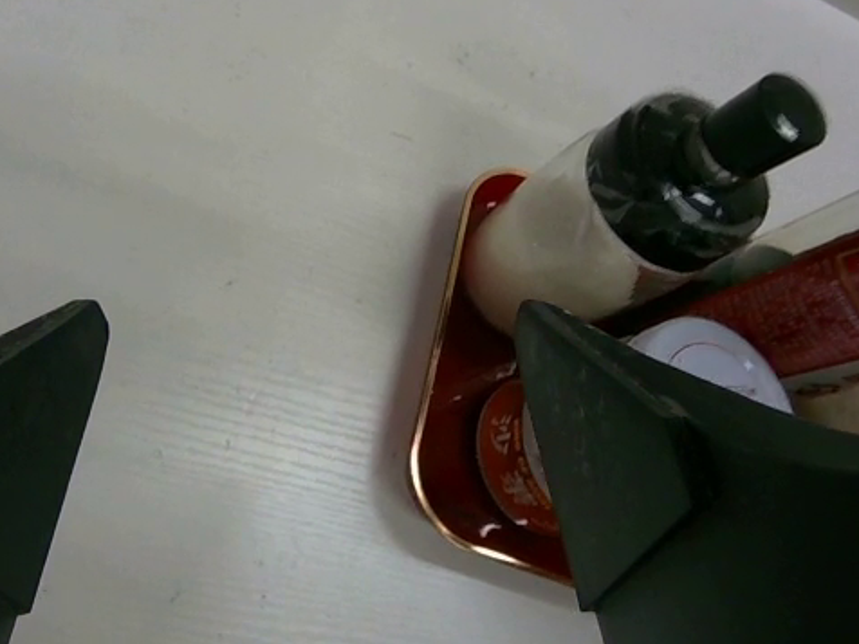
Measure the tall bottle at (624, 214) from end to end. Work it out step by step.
Actual size ≈ 14.1 cm
Edge pixels: (478, 306), (813, 97)
Size in the image = sqrt((813 - 478)^2 + (306 - 97)^2) = 395 px
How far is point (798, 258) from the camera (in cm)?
24.0
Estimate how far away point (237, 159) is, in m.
0.300
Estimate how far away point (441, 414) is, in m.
0.279
